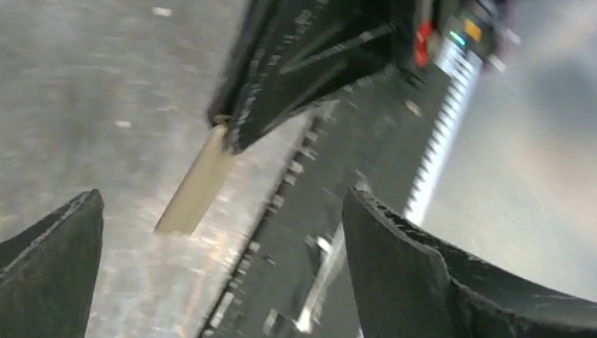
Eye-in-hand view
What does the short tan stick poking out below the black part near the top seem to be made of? It seems to be made of wood.
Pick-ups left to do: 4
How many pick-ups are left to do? There are 4 pick-ups left to do.
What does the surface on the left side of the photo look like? A scuffed, mottled grey surface
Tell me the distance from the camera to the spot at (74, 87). Estimated at 34.8 cm.
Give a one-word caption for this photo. Gripper
